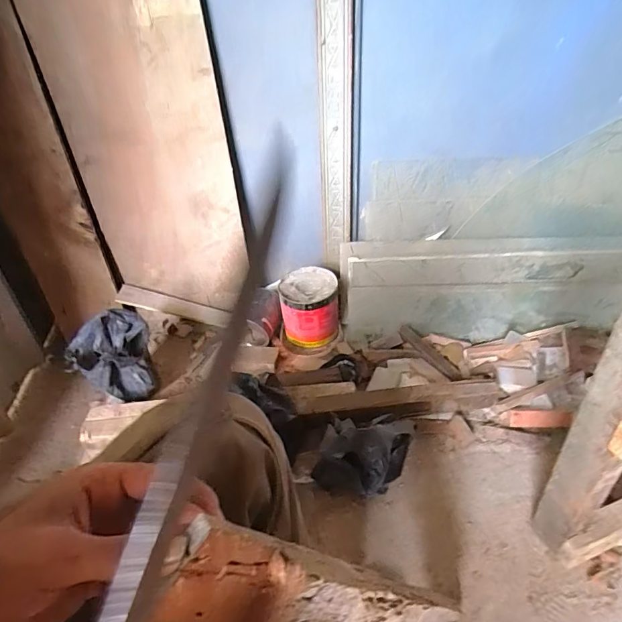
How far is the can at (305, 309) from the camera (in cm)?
109.3
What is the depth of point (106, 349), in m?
0.83
